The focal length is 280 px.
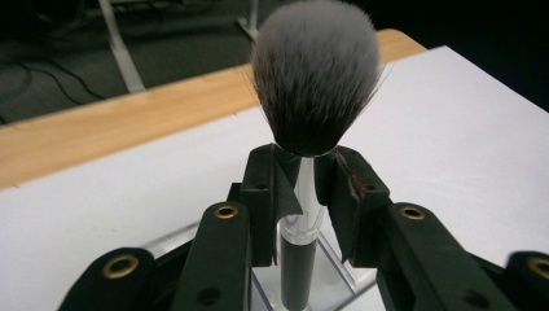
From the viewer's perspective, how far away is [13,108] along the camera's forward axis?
113.8cm

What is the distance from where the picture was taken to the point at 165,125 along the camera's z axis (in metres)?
0.314

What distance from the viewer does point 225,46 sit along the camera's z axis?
5.188 ft

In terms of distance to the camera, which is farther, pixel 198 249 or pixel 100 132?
pixel 100 132

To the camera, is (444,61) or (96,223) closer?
(96,223)

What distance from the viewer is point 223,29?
1687 mm

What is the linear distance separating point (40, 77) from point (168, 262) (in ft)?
5.346

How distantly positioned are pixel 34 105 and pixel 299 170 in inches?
58.50

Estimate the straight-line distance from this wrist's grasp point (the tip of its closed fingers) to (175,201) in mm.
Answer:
161

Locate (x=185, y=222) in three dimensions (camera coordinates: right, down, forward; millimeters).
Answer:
(-73, 54, 229)

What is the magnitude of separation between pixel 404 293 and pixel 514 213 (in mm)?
300

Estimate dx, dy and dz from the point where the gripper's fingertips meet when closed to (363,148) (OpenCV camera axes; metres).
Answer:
(0.086, -0.016, 0.191)

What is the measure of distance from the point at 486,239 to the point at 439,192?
5.5cm

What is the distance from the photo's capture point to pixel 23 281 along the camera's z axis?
189 mm

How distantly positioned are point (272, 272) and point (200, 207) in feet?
0.269

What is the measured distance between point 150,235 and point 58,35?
1.762 m

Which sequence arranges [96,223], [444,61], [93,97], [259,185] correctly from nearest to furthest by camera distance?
[259,185] → [96,223] → [444,61] → [93,97]

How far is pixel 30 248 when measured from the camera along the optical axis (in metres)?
0.202

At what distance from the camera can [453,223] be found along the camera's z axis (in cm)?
26.1

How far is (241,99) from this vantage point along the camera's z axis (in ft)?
1.168

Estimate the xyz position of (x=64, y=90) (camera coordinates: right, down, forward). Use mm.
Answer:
(-931, -290, 1231)

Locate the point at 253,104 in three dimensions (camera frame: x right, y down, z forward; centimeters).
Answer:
(-2.7, -6.5, 35.3)

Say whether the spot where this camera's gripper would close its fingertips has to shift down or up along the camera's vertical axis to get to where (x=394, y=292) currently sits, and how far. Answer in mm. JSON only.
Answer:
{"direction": "down", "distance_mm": 25}

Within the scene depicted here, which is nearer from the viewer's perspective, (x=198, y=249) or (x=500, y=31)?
(x=198, y=249)

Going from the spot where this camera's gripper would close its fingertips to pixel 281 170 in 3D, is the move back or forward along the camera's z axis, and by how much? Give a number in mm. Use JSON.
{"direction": "back", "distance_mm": 23}

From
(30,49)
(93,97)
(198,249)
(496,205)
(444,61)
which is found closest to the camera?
(198,249)

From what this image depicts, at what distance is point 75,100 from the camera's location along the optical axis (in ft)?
3.943
